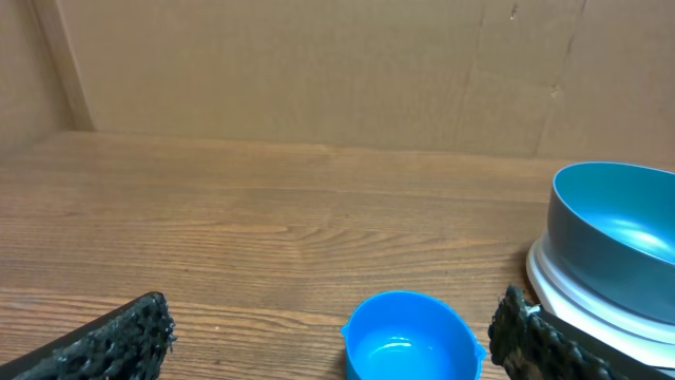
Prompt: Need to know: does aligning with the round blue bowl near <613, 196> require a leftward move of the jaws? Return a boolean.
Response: False

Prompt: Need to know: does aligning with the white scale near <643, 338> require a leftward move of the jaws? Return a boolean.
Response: False

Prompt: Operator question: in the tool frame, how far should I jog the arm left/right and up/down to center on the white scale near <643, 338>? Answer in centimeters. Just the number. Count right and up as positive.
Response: 23.1, -14.1

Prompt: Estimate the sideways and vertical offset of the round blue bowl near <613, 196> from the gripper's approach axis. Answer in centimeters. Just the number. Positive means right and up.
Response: 27.8, -8.5

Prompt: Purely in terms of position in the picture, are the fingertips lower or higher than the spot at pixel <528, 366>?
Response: Higher

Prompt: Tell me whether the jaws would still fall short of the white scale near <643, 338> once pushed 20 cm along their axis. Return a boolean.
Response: False

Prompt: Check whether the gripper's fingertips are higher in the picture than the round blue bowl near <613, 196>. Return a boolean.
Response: False

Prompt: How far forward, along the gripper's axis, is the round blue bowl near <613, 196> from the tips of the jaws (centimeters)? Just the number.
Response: 23.6

